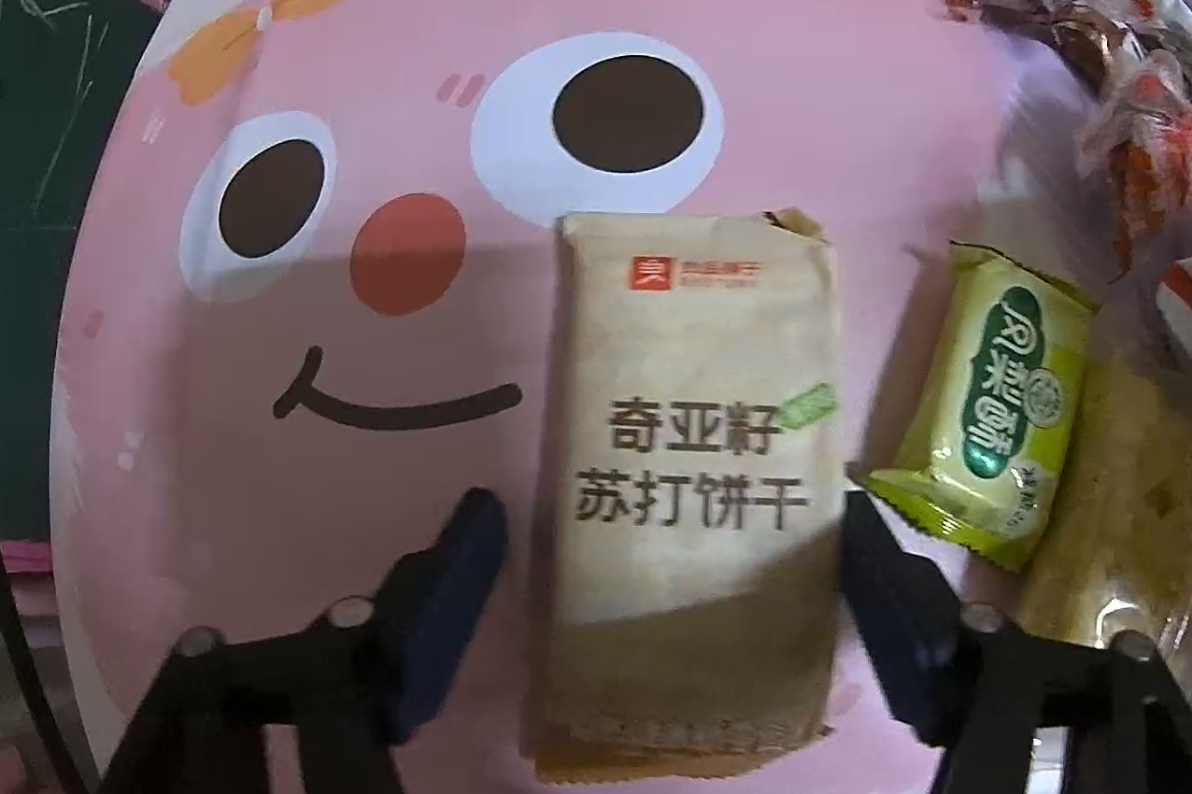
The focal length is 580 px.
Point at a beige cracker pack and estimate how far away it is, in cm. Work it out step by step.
Pixel: (702, 490)
Edge pixels: (559, 493), (841, 508)
Size in the image = √((841 - 559)² + (508 - 493)²) = 282 px
Actual size ≈ 5.6 cm
Depth = focal length × actual size / size in the image = 580 × 5.6 / 282 = 11.5 cm
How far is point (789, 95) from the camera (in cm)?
14.6
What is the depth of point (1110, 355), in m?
0.13
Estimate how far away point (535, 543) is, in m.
0.12
